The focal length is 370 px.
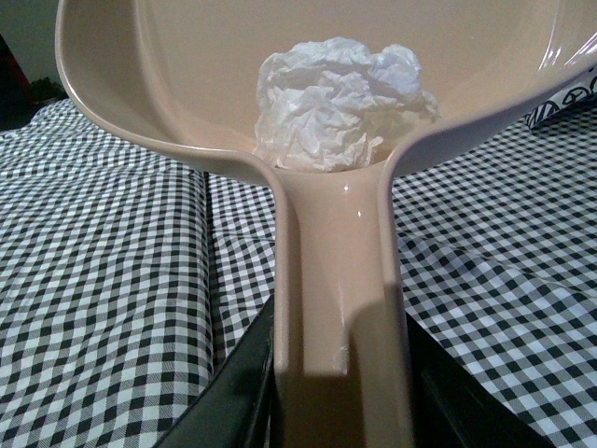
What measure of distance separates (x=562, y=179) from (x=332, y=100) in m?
0.61

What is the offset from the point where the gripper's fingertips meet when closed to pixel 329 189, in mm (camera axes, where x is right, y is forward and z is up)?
(0, 2, 32)

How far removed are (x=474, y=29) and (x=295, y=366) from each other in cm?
17.5

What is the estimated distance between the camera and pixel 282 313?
7.9 centimetres

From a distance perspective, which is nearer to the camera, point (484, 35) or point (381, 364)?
point (381, 364)

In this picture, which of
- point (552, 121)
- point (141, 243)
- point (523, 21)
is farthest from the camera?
point (552, 121)

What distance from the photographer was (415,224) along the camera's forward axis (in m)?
0.55

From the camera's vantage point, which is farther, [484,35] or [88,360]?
[88,360]

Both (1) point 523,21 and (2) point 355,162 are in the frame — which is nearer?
(2) point 355,162

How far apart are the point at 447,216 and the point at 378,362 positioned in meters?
0.52

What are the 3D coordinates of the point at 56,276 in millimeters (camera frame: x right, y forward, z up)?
(-288, 440, -57)

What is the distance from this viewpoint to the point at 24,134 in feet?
3.09

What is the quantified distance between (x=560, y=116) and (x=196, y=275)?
797 millimetres

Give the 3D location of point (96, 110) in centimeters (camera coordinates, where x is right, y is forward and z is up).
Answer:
(-7.4, 13.7, 4.4)

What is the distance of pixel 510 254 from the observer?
0.47 m

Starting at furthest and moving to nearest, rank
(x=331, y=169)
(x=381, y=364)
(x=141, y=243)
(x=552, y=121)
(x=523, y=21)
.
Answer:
(x=552, y=121) → (x=141, y=243) → (x=523, y=21) → (x=331, y=169) → (x=381, y=364)

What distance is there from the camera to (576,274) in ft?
1.39

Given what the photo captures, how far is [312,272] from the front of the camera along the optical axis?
9.2cm

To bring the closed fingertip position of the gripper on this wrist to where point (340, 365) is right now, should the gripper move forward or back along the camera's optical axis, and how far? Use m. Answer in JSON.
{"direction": "back", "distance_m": 0.022}

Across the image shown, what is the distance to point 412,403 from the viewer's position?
2.87 inches

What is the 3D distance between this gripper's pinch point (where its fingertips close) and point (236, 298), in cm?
39.7

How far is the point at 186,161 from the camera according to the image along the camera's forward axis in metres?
0.10

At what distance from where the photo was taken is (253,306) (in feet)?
1.53

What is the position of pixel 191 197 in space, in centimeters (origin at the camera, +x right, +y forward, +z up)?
(-17.2, 60.1, 5.1)

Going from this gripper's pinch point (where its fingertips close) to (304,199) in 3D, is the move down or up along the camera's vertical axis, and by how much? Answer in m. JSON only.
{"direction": "up", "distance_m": 0.030}

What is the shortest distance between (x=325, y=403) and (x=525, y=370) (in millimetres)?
353

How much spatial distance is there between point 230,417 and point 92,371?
0.33m
